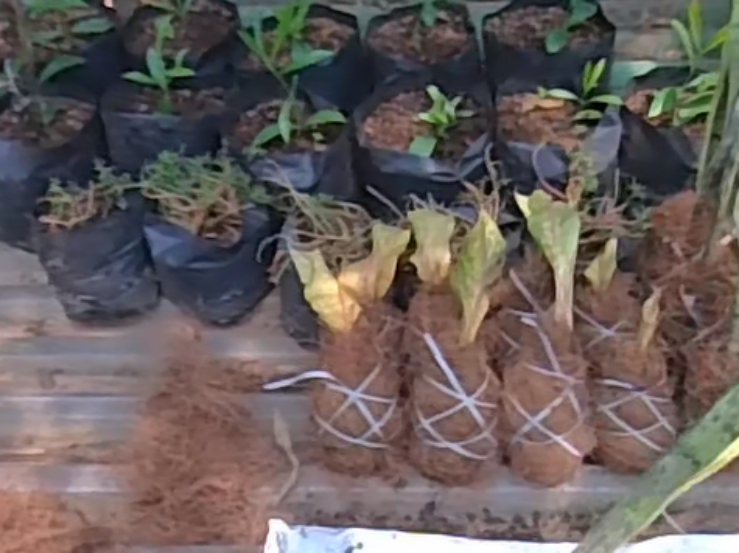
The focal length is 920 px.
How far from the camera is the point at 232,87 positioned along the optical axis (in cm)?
111.0

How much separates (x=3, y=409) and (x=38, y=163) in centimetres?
26.9

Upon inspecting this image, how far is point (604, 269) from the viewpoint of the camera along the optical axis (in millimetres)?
855

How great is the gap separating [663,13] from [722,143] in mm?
597

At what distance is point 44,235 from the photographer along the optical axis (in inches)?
37.20

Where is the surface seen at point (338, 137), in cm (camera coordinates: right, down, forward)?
(-3.4, -15.3, 101.5)

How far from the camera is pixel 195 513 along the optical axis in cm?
78.5

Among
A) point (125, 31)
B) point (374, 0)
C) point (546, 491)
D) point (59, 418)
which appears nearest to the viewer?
point (546, 491)

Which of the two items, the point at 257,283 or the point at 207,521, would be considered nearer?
the point at 207,521

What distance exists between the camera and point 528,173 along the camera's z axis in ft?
3.176

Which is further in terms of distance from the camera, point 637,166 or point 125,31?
point 125,31

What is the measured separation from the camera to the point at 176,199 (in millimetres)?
976

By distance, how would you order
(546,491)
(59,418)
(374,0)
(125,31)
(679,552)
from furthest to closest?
(374,0)
(125,31)
(59,418)
(546,491)
(679,552)

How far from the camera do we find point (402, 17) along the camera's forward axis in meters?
1.162

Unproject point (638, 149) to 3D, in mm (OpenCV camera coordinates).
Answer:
(295, -139, 998)

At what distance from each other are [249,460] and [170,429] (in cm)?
8.0

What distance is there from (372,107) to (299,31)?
141 millimetres

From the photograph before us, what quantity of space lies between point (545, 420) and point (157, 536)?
0.350 m

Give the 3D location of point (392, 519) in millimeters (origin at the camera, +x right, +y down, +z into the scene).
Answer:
(22, 226, 851)

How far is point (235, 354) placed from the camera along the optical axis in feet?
3.075

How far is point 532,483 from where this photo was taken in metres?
0.824

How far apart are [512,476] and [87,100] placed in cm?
65.6
